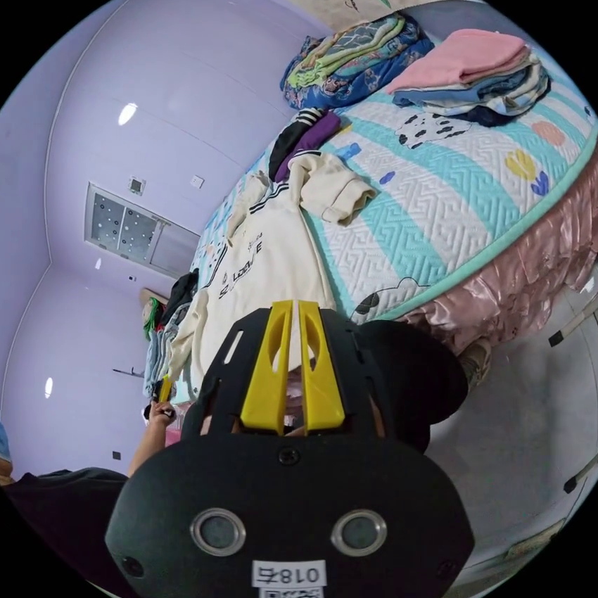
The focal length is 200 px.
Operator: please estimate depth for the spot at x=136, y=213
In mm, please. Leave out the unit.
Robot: 1481
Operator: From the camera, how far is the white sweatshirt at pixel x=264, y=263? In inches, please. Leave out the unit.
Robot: 18.9
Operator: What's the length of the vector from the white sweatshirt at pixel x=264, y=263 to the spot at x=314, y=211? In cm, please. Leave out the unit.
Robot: 17.4
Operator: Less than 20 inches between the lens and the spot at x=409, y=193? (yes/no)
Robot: yes
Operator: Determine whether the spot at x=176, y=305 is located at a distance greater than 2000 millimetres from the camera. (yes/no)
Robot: no
